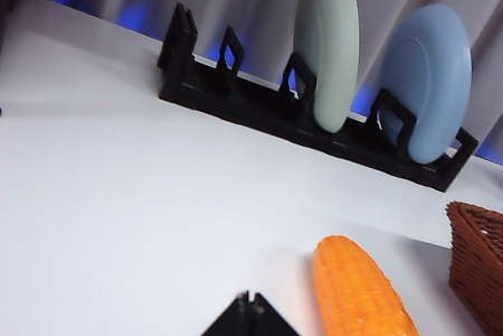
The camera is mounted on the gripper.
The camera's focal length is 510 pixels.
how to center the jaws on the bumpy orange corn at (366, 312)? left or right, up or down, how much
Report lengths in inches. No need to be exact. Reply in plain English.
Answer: 3 inches right and 3 inches down should do it.
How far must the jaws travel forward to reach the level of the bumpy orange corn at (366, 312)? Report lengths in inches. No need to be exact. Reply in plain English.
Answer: The bumpy orange corn at (366, 312): 5 inches.
